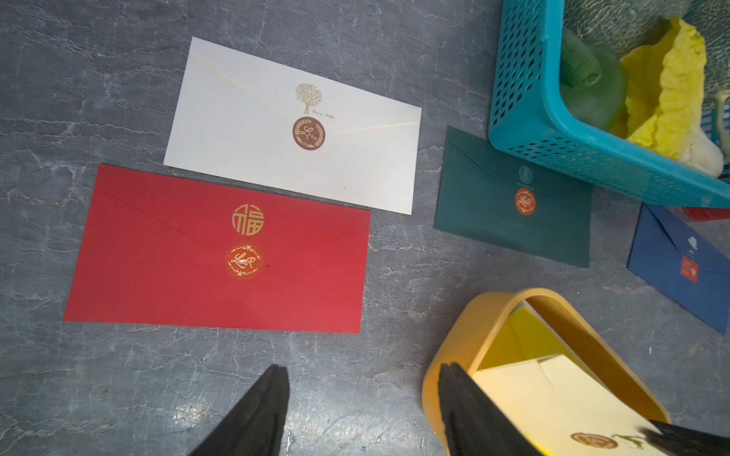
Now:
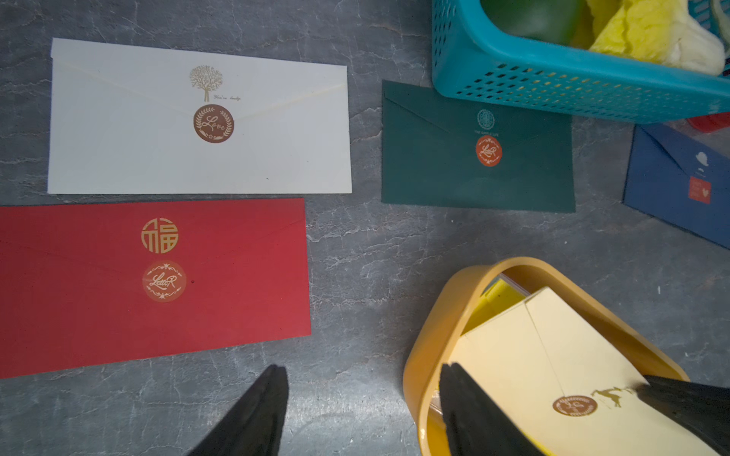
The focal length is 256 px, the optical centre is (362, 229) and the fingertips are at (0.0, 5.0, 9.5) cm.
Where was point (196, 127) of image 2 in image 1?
[294, 133]
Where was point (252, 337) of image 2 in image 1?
[308, 326]
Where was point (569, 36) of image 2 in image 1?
[610, 125]
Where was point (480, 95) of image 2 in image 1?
[527, 154]
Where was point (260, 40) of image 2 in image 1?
[356, 72]
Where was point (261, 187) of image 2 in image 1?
[337, 195]
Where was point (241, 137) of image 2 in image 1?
[329, 149]
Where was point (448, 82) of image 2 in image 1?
[503, 139]
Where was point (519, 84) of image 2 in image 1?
[563, 154]
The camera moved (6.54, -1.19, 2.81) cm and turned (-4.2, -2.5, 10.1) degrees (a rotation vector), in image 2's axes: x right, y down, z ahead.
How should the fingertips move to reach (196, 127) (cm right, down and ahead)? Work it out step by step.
Same point in image 1: (294, 133)
Lens distortion: small
Without the rotation = (294, 133) rotated by (4.2, 2.5, -10.1) degrees = (286, 125)
Shift in x = 286 − 196 = 90 px
Pixels from centre = 286 − 362 = -76 px
Depth = (focal length × move right − pixels from centre × move ahead) ÷ shift = (256 × 6.54 − (-76) × 2.81) ÷ 90 = (1674.24 − (-213.56)) ÷ 90 = 1887.8 ÷ 90 = 21.0 cm
Right of the camera ≈ -13.6 cm
Down from the camera ≈ -7.9 cm
Offset = (right, down, depth) − fingertips = (-13.6, -7.9, 21.0) − (0.0, 5.0, 9.5) = (-13.6, -12.9, 11.5) cm
Between the fingers? no
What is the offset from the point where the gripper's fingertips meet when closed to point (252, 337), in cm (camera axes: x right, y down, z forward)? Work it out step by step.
Same point in image 1: (308, 326)
Lens distortion: small
Without the rotation = (308, 326) rotated by (4.2, 2.5, -10.1) degrees = (336, 311)
Shift in x = 336 − 252 = 84 px
Pixels from centre = 336 − 362 = -26 px
Depth = (focal length × move right − pixels from centre × move ahead) ÷ shift = (256 × 6.54 − (-26) × 2.81) ÷ 84 = (1674.24 − (-73.06)) ÷ 84 = 1747.3 ÷ 84 = 20.8 cm
Right of the camera ≈ -8.9 cm
Down from the camera ≈ 8.2 cm
Offset = (right, down, depth) − fingertips = (-8.9, 8.2, 20.8) − (0.0, 5.0, 9.5) = (-8.9, 3.2, 11.3) cm
Between the fingers? no
